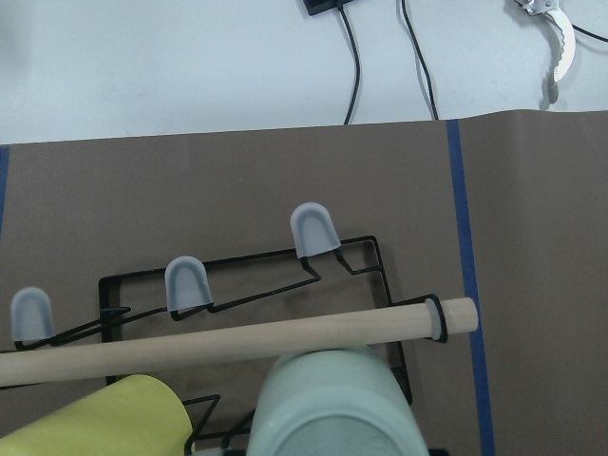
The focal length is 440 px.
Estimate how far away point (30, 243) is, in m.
0.385
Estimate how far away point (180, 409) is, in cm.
26.1
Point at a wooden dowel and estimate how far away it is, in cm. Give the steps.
Position in the image: (404, 322)
Edges: (213, 329), (217, 362)
Size in pixels = √((217 - 213)² + (362 - 329)²) = 33 px
True size ≈ 1.5 cm
Distance from the camera = focal length × true size / size in pixels = 440 × 1.5 / 33 = 20.0 cm
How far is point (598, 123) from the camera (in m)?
0.377
